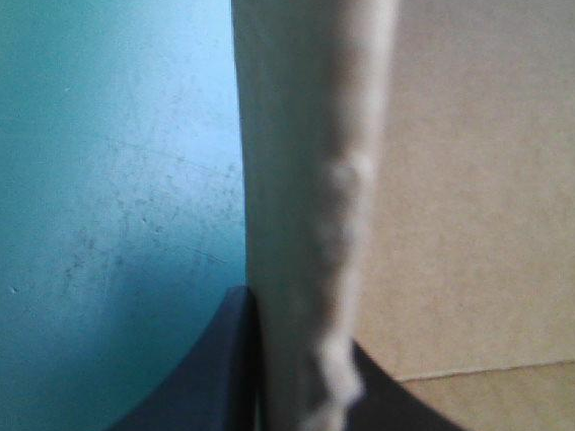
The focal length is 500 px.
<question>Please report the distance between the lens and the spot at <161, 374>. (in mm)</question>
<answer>Approximately 285 millimetres.</answer>
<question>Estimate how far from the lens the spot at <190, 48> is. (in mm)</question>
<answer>Approximately 339 millimetres.</answer>
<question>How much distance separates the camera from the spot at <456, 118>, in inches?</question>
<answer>Approximately 7.2 inches.</answer>
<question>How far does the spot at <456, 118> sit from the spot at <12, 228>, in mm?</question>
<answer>Approximately 235 millimetres.</answer>
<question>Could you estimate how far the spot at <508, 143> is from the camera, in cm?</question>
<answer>Approximately 18.7 centimetres.</answer>
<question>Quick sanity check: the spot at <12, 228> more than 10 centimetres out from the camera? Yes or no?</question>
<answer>Yes.</answer>
